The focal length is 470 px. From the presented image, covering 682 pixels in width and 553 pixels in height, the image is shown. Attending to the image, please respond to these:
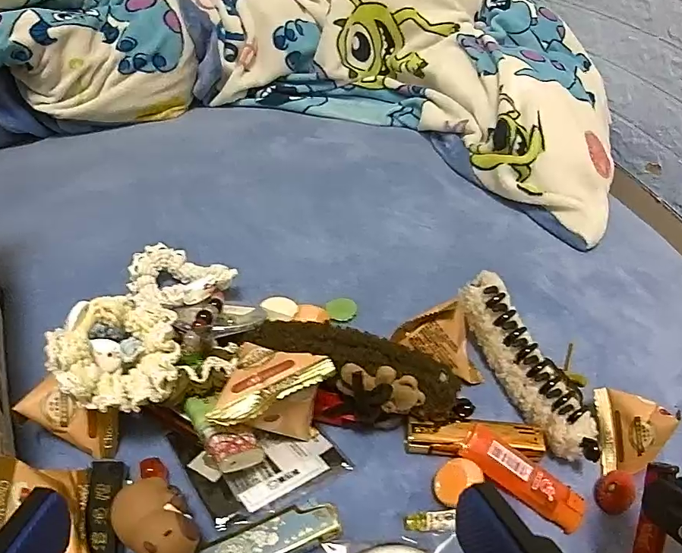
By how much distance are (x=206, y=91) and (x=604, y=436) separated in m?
0.636

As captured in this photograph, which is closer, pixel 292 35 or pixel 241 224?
pixel 241 224

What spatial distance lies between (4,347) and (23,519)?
0.752 feet

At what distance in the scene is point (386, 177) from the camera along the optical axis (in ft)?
1.557

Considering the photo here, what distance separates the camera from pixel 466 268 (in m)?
0.361

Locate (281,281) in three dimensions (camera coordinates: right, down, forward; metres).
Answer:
(-0.042, 0.004, 0.326)

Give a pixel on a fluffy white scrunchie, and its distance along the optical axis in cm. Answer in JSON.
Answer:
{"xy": [118, 353], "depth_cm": 19.9}

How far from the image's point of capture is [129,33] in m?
0.523

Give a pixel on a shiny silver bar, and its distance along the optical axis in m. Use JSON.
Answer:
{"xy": [262, 551], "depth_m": 0.171}

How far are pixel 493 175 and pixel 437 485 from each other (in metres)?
0.332

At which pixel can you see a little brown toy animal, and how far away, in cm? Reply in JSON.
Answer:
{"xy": [155, 524], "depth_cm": 15.3}

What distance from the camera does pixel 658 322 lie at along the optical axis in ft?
1.092

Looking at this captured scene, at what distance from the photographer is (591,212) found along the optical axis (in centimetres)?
41.6

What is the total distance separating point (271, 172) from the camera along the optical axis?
46.6 cm

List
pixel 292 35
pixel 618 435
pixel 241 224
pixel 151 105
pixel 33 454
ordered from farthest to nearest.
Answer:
pixel 292 35, pixel 151 105, pixel 241 224, pixel 618 435, pixel 33 454

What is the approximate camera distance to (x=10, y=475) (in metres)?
0.146

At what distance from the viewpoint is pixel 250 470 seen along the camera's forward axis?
205mm

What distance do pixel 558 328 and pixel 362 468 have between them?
18.8 cm

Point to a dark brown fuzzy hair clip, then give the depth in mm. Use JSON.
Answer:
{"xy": [355, 356], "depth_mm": 224}

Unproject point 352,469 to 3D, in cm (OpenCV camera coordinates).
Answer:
(0.7, 9.4, 21.5)

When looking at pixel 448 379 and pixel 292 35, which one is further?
pixel 292 35
